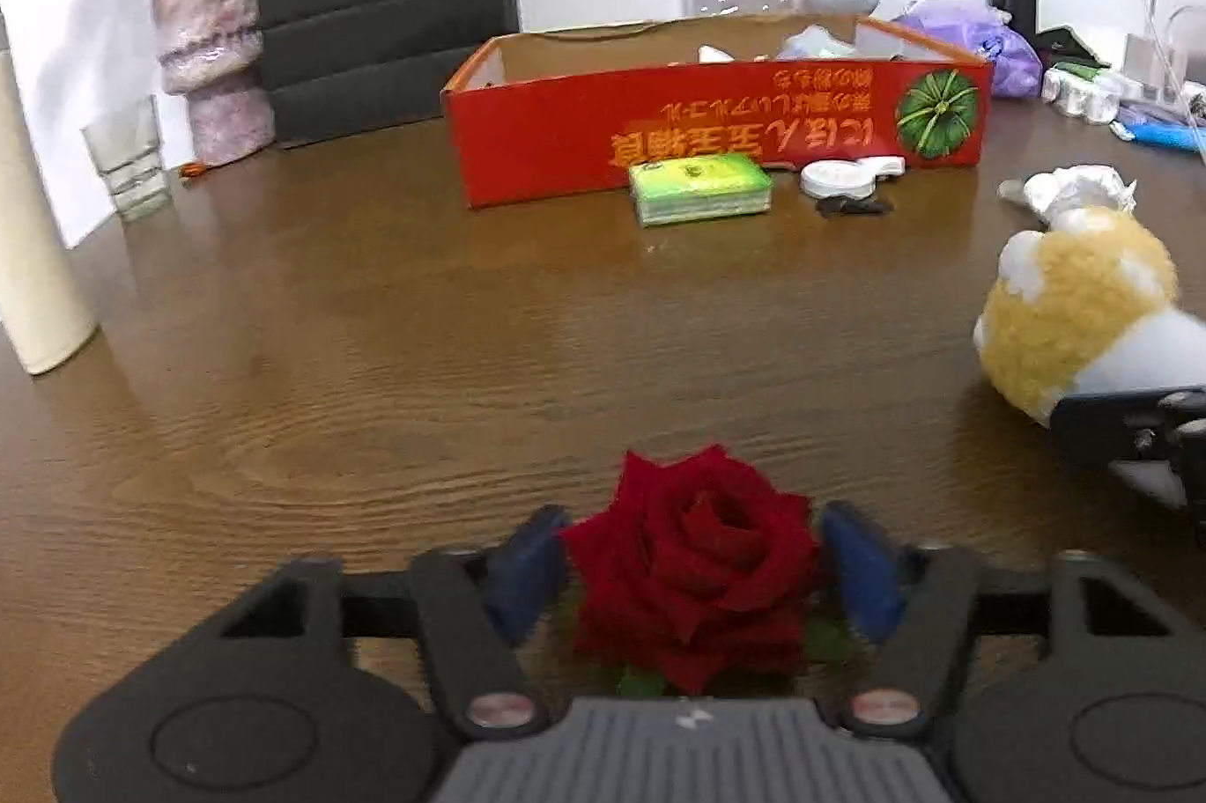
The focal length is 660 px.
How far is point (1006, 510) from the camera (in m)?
0.170
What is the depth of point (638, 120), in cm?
33.9
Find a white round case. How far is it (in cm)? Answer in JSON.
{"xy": [835, 174], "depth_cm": 34.9}
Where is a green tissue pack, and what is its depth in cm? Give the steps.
Position in the image: (699, 188)
Edges: (632, 196), (771, 179)
Apparent size = √((771 − 632)² + (196 − 179)²) = 140 px
True size ≈ 6.9 cm
Depth = focal length × true size / apparent size = 660 × 6.9 / 140 = 32.5 cm
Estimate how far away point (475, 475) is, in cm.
18.9
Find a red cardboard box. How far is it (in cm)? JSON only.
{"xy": [699, 136], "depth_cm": 35.1}
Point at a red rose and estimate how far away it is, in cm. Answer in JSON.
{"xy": [694, 572], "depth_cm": 11.5}
